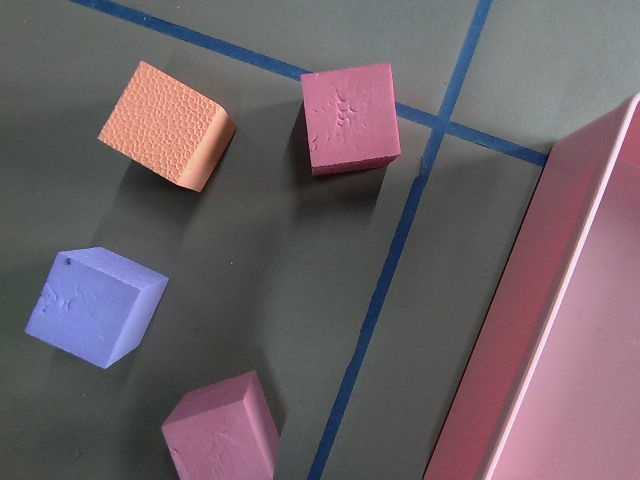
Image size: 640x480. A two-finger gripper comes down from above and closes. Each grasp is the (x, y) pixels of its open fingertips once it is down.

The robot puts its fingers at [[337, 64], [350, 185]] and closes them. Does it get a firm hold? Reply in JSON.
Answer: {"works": true}

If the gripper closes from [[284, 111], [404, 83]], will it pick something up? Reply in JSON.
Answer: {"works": true}

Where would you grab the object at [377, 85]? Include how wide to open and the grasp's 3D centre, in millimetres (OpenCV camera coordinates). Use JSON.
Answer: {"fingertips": [[292, 132], [404, 118]], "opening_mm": 82, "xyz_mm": [20, -82, 336]}

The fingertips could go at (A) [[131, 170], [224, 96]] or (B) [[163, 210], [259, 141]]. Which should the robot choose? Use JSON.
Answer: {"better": "A", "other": "slips"}

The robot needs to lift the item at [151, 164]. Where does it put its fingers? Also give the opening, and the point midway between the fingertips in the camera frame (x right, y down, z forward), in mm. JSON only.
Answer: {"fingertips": [[146, 182], [206, 82]], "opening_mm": 84, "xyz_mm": [-104, -76, 333]}

